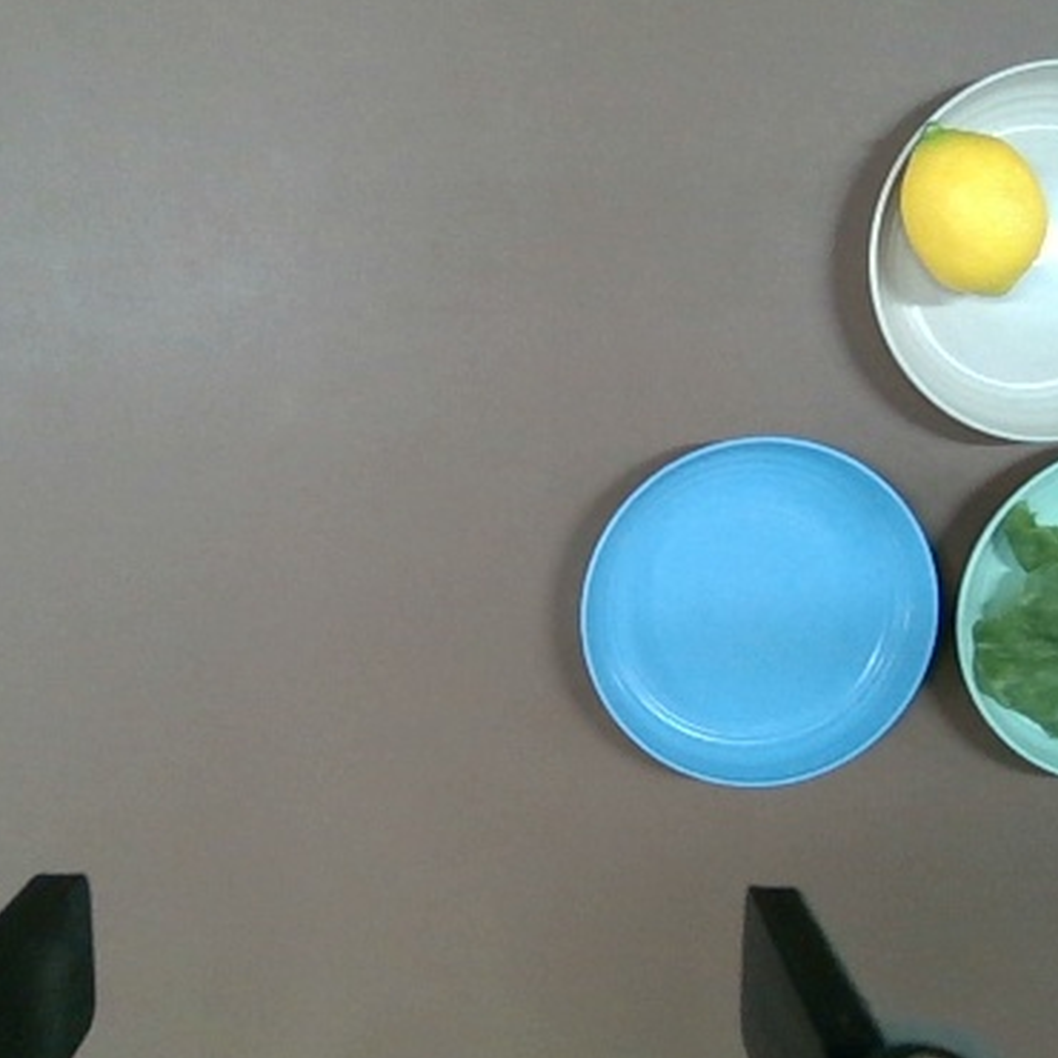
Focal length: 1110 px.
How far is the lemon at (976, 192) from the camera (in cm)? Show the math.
True size ~ 7.7 cm
Edge pixels: (956, 291), (989, 134)
Apparent size = sqrt((989 - 956)**2 + (291 - 134)**2) = 160 px
Depth = focal length * true size / apparent size = 1110 * 7.7 / 160 = 53.4 cm
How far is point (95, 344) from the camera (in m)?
0.614
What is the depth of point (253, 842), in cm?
65.8
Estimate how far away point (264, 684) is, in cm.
64.4
